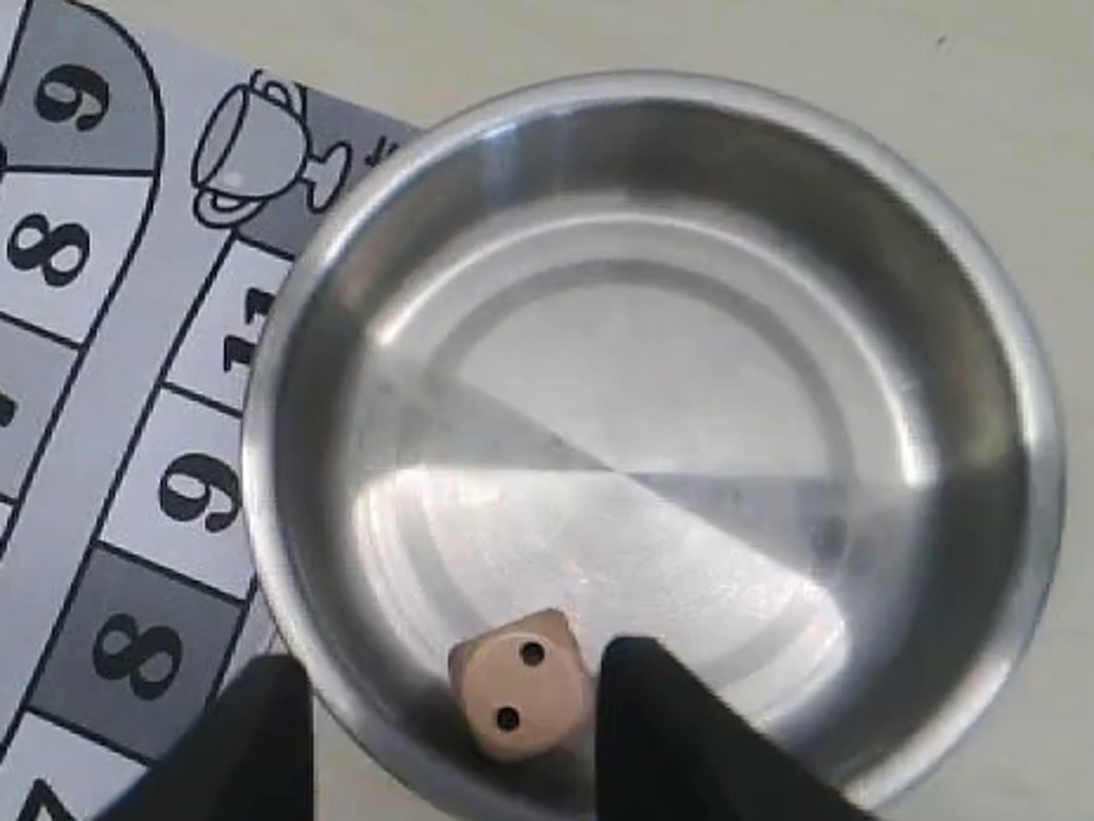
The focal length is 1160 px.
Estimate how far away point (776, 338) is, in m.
0.301
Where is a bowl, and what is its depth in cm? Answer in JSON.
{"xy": [649, 355], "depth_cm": 30.4}
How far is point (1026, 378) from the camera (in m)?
0.252
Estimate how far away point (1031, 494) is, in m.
0.248
